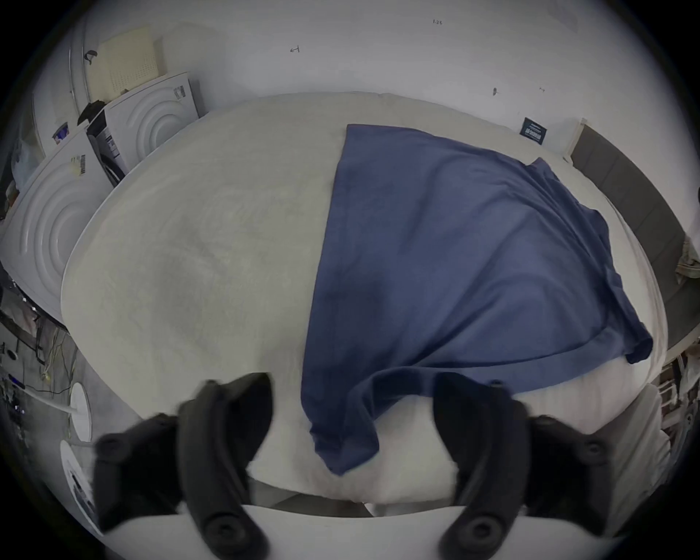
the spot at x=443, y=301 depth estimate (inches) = 6.3
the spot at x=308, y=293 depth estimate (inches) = 6.5
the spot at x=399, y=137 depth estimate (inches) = 13.0
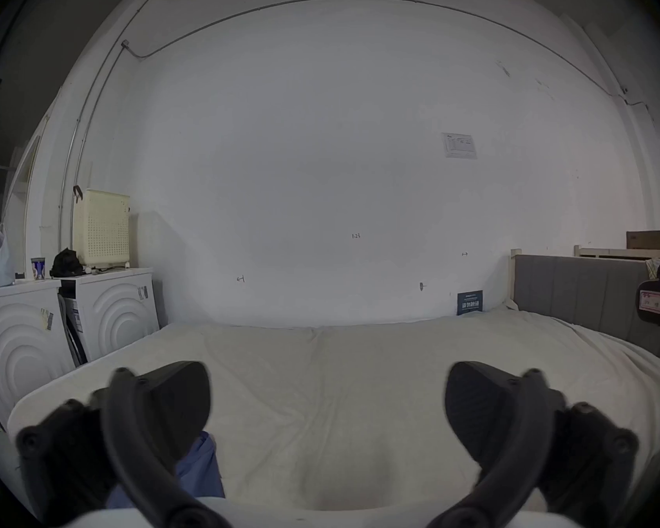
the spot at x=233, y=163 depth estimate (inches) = 44.9
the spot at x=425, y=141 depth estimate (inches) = 42.1
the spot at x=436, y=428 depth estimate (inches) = 14.3
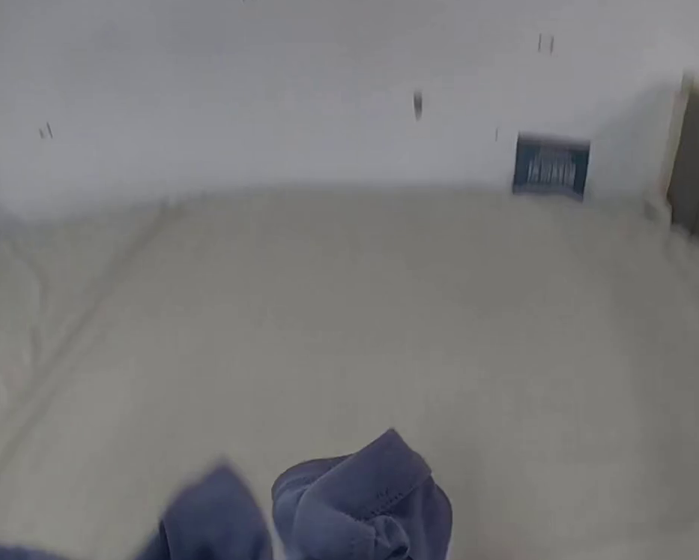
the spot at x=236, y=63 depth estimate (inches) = 34.8
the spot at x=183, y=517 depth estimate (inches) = 10.7
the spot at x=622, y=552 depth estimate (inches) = 9.1
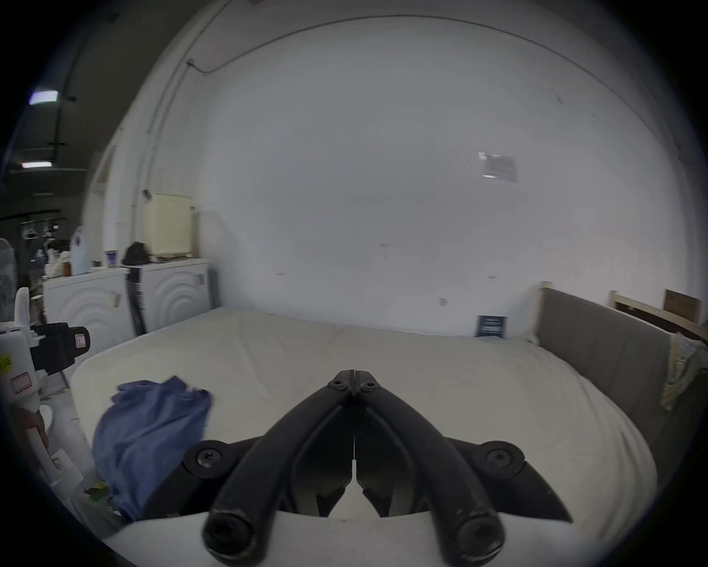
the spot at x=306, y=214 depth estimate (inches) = 46.8
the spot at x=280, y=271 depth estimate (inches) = 50.6
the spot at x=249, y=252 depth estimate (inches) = 52.4
